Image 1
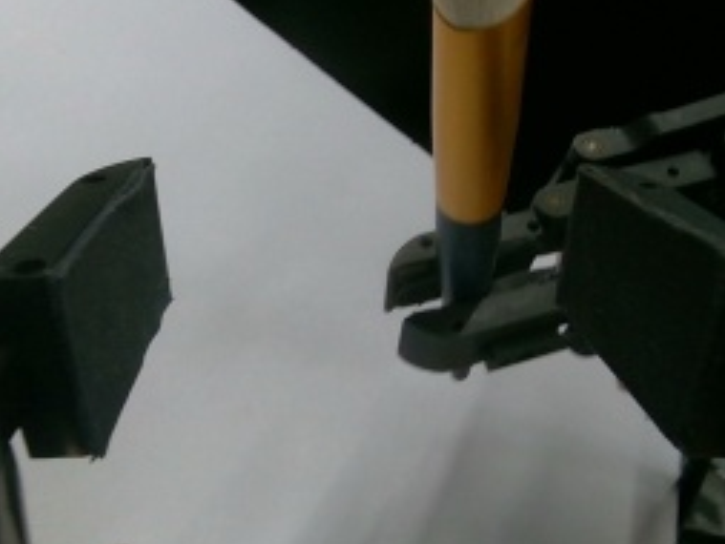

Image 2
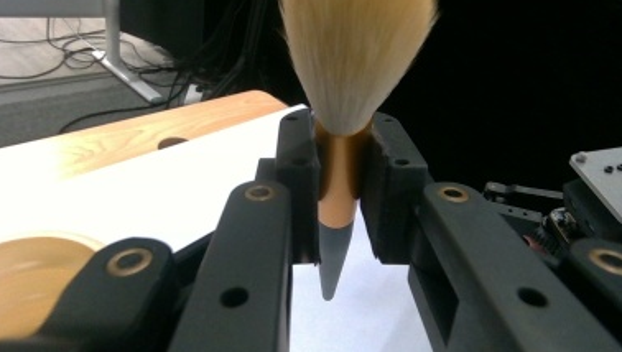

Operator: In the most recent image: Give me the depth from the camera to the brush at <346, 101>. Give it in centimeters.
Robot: 8.9 cm
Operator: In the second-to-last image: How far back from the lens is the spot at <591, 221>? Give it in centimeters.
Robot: 10.2 cm
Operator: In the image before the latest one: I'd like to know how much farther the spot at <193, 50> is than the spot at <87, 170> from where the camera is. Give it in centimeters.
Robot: 12.8 cm
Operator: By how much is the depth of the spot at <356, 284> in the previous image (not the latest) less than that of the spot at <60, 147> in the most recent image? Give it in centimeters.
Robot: 8.8 cm
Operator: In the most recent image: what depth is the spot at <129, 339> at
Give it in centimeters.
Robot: 5.0 cm
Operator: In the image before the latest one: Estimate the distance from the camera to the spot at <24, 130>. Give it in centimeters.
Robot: 28.6 cm
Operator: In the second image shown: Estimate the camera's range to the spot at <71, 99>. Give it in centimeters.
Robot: 152.9 cm
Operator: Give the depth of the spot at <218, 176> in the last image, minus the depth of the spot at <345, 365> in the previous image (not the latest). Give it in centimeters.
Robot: 14.5 cm
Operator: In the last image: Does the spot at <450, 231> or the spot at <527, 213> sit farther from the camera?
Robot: the spot at <527, 213>
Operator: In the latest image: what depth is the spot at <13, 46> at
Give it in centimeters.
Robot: 170.6 cm
